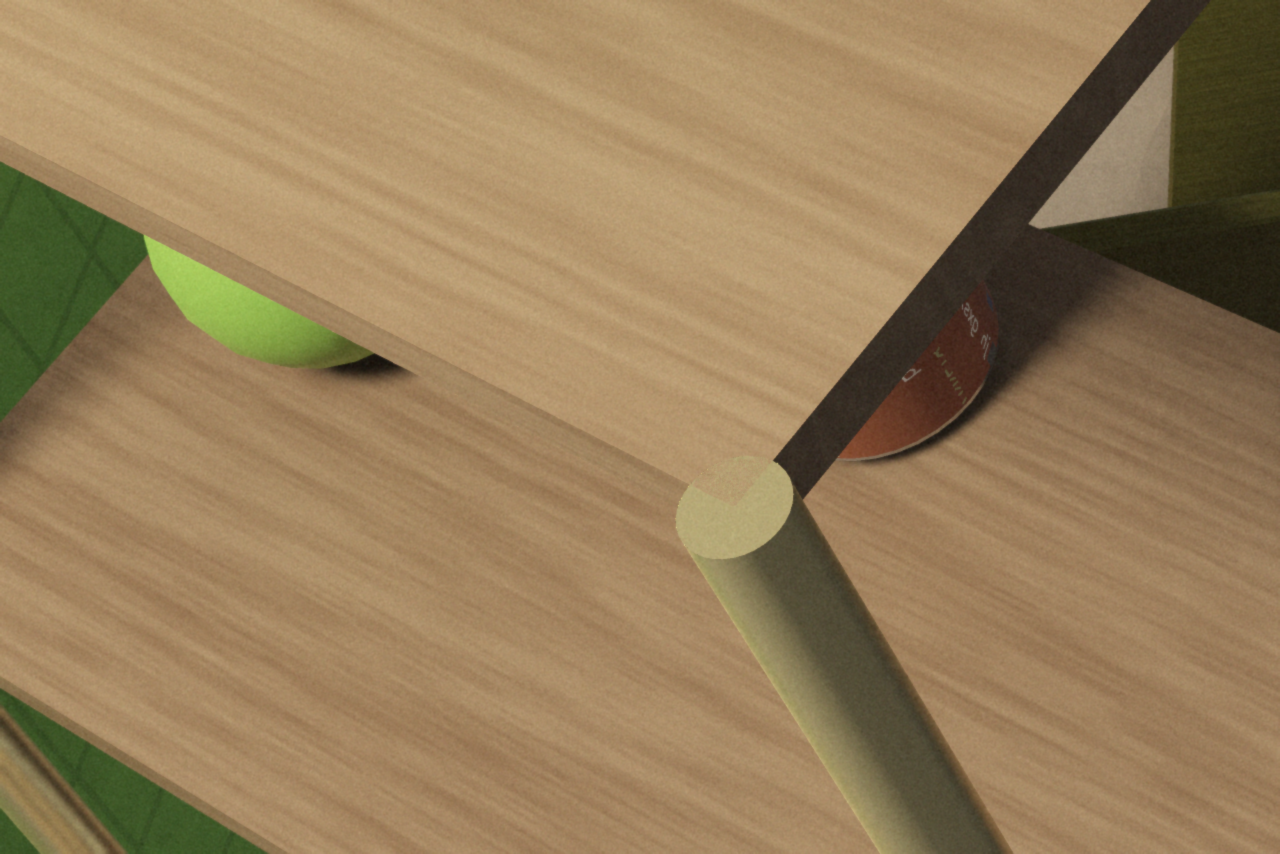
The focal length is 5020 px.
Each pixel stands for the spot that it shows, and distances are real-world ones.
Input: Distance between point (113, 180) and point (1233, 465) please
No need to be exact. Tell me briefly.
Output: 34 cm or so.
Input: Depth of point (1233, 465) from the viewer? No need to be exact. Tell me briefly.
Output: Close to 99 cm.
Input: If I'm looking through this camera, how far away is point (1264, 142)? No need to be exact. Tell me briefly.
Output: 144 cm, roughly.
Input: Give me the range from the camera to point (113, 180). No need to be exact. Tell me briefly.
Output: Point (113, 180) sits about 71 cm away.
